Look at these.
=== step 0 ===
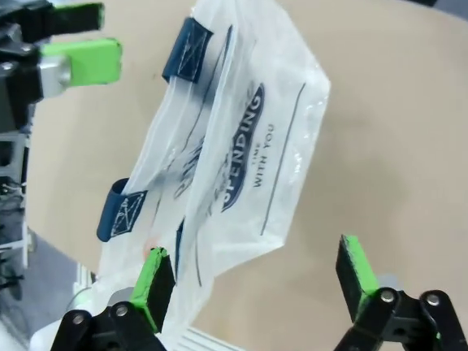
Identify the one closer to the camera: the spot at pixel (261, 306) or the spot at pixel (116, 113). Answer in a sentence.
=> In the comparison between the spot at pixel (261, 306) and the spot at pixel (116, 113), the closer to the camera is the spot at pixel (261, 306).
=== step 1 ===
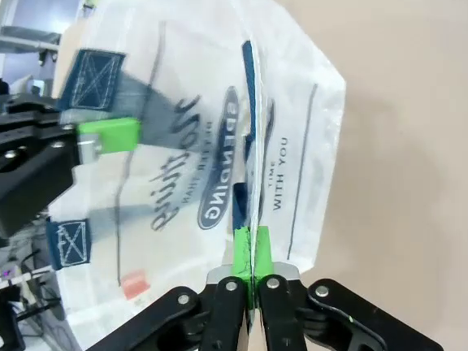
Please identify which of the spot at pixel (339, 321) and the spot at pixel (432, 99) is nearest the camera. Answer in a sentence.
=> Comparing the spot at pixel (339, 321) with the spot at pixel (432, 99), the nearer to the camera is the spot at pixel (339, 321).
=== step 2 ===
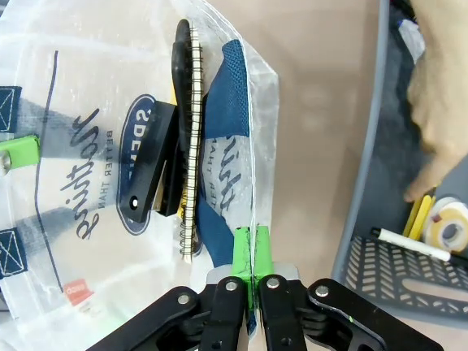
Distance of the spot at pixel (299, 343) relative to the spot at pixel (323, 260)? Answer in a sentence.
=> The distance from the spot at pixel (323, 260) to the spot at pixel (299, 343) is 27.2 cm.
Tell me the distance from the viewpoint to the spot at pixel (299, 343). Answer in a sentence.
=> The distance between the lens and the spot at pixel (299, 343) is 7.3 cm.
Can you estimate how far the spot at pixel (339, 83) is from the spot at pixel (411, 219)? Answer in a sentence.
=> The actual distance between the spot at pixel (411, 219) and the spot at pixel (339, 83) is close to 16.8 cm.
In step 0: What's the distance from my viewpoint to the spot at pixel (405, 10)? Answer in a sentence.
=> The camera sees the spot at pixel (405, 10) at a depth of 35.5 cm.
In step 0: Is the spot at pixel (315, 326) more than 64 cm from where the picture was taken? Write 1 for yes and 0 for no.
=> 0
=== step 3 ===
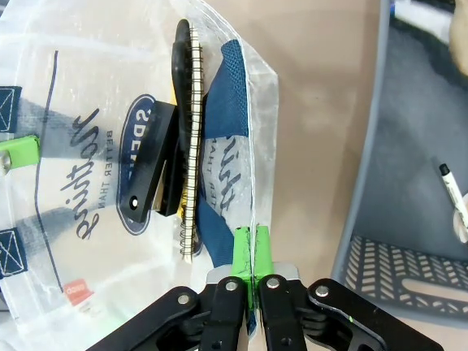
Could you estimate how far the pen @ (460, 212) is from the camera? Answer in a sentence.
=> Measured from the camera, the pen @ (460, 212) is 24.4 cm away.
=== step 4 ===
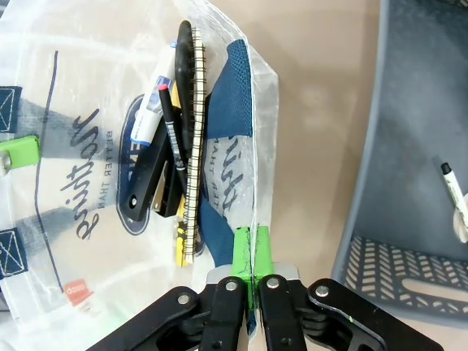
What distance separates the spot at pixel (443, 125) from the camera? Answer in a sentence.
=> From the viewpoint of this photo, the spot at pixel (443, 125) is 26.4 cm away.
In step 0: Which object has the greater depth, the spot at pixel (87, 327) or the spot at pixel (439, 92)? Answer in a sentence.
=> Comparing the spot at pixel (87, 327) with the spot at pixel (439, 92), the object at greater depth is the spot at pixel (439, 92).
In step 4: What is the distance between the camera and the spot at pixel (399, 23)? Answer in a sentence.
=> The distance between the camera and the spot at pixel (399, 23) comes out to 26.9 cm.
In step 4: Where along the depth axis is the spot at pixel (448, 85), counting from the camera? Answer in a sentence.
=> The image puts the spot at pixel (448, 85) at a depth of 25.7 cm.
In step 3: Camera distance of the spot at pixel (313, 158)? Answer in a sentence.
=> By my estimate, the spot at pixel (313, 158) is 32.3 cm from the camera.
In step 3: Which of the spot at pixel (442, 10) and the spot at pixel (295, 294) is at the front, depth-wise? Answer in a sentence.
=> Comparing the spot at pixel (442, 10) and the spot at pixel (295, 294), the smaller distance from the camera belongs to the spot at pixel (295, 294).
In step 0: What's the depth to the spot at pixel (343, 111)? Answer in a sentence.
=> The range from the camera to the spot at pixel (343, 111) is 38.7 cm.
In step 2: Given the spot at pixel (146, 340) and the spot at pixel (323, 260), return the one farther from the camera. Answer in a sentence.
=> In terms of distance to the camera, between the spot at pixel (146, 340) and the spot at pixel (323, 260) the larger belongs to the spot at pixel (323, 260).
